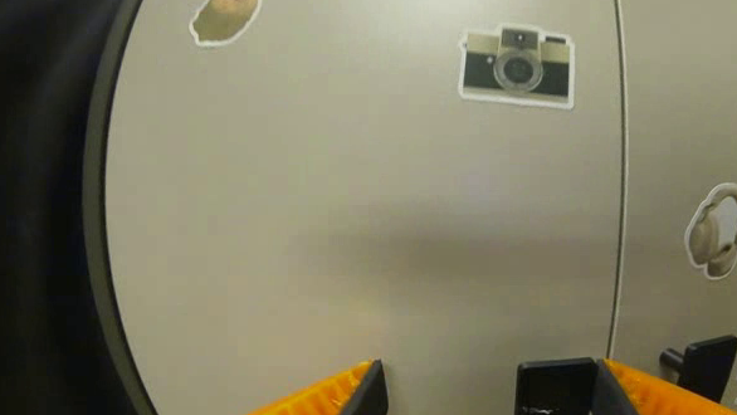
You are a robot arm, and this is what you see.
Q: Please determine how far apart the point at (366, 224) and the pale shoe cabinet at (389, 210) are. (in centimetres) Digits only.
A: 1.1
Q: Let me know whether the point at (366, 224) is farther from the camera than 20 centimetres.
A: No
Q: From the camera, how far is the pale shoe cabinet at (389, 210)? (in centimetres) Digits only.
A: 15.4
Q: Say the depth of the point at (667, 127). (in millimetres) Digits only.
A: 134
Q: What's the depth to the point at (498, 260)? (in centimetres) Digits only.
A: 14.8
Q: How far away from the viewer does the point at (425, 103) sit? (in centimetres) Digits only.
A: 15.1
